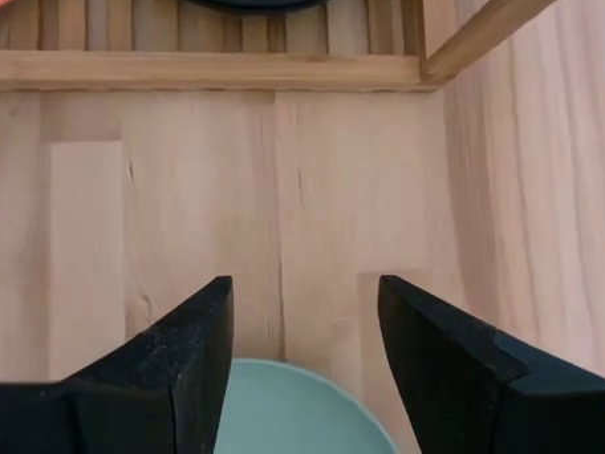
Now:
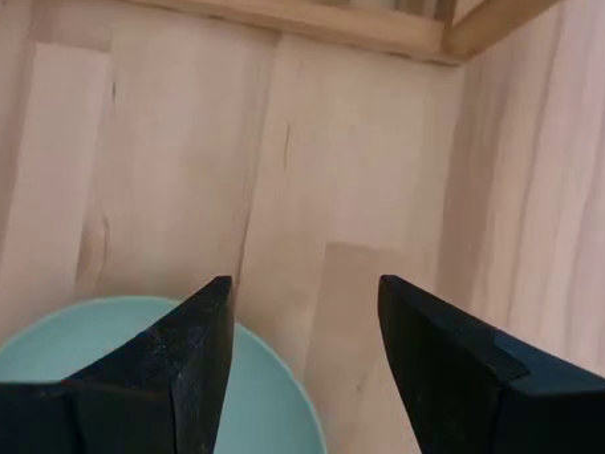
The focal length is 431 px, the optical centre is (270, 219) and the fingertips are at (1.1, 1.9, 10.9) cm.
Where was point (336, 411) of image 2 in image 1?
[403, 427]
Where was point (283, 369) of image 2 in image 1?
[343, 396]
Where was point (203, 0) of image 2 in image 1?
[198, 77]
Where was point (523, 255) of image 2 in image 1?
[534, 253]
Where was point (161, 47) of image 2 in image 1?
[168, 125]
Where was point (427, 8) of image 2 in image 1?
[398, 47]
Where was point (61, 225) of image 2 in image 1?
[104, 311]
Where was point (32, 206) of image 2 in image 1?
[72, 299]
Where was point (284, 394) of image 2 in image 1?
[348, 418]
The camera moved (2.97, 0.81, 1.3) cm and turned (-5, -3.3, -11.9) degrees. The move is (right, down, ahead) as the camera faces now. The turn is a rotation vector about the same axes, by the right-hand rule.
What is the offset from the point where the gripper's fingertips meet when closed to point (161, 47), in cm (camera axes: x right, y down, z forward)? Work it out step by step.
In image 1: (168, 125)
Lens distortion: small
With the camera's turn undone = (168, 125) rotated by (5, 3.3, 11.9) degrees = (217, 69)
Shift in x = 217 - 161 = 56 px
Pixels from centre = 217 - 270 = -53 px
Depth = (focal length * move right - pixels from centre * move ahead) / shift = (431 * 2.97 - (-53) * 1.3) / 56 = (1280.07 - (-68.9)) / 56 = 1348.97 / 56 = 24.1 cm
Right of the camera = (x - centre x) * depth / focal length = (161 - 270) * 24.1 / 431 = -6.1 cm
Down from the camera = (y - centre y) * depth / focal length = (47 - 219) * 24.1 / 431 = -9.6 cm
Offset = (right, down, depth) - fingertips = (-6.1, -9.6, 24.1) - (1.1, 1.9, 10.9) = (-7.2, -11.5, 13.2) cm
Between the fingers? no
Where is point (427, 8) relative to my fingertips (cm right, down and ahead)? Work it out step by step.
In image 1: (398, 47)
Lens distortion: small
With the camera's turn undone = (398, 47) rotated by (5, 3.3, 11.9) degrees = (470, 33)
Shift in x = 470 - 427 = 43 px
Pixels from centre = 470 - 270 = 200 px
Depth = (focal length * move right - pixels from centre * move ahead) / shift = (431 * 2.97 - 200 * 1.3) / 43 = (1280.07 - 260) / 43 = 1020.07 / 43 = 23.7 cm
Right of the camera: about 8.8 cm
Down from the camera: about -11.7 cm
Offset = (right, down, depth) - fingertips = (8.8, -11.7, 23.7) - (1.1, 1.9, 10.9) = (7.7, -13.6, 12.8) cm
Between the fingers? no
